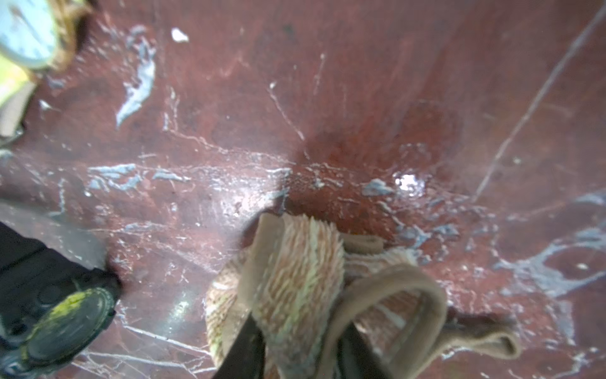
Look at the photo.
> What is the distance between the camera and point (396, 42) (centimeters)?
6.2 centimeters
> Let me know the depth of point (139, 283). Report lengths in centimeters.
14.3 centimeters
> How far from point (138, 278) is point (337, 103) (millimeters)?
160 millimeters
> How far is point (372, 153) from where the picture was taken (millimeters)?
78 millimeters
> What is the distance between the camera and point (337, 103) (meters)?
0.072 meters
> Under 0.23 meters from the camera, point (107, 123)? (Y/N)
Y
